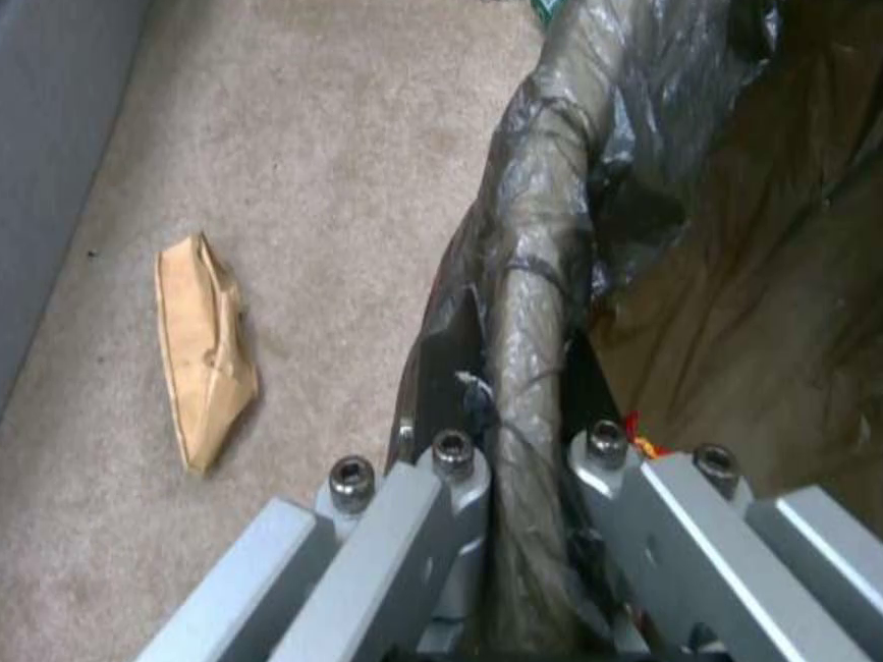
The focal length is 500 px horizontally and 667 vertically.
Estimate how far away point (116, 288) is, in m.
0.60
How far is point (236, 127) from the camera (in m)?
0.71
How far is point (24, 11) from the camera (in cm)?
53.1
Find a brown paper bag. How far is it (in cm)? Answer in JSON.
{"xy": [212, 375], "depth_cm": 48.0}
